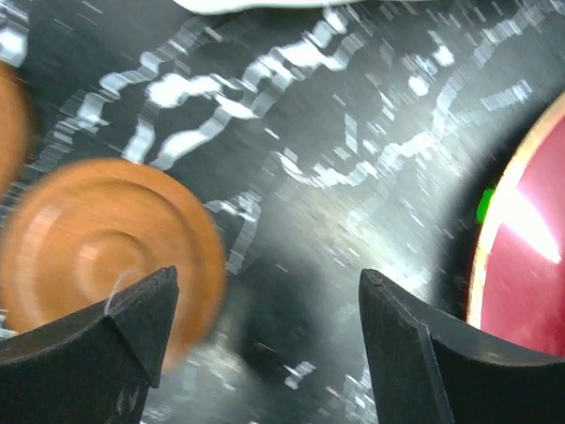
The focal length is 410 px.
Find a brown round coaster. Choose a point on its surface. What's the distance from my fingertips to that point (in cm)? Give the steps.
Where the fingertips would meet: at (264, 278), depth ≈ 14.9 cm
Brown round coaster: at (107, 223), depth ≈ 20.1 cm
Forward = object depth - fingertip depth = 20.1 - 14.9 = 5.2 cm
Right of the fingertips ≈ -8.1 cm
Down from the fingertips ≈ -2.1 cm
Total distance = √(forward² + right² + down²) = √(5.2² + (-8.1)² + (-2.1)²) = 9.9 cm
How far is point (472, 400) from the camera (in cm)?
6.2
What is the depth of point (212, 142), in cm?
21.2
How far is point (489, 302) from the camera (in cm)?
20.8
